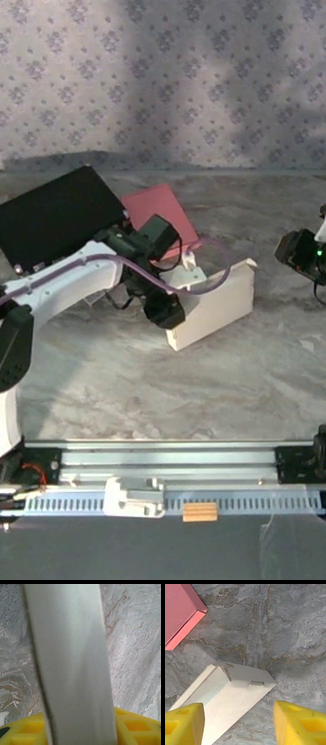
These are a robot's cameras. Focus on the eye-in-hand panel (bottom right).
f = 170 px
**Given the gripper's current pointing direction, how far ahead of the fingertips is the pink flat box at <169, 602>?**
34 centimeters.

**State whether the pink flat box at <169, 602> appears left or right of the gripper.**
Left.

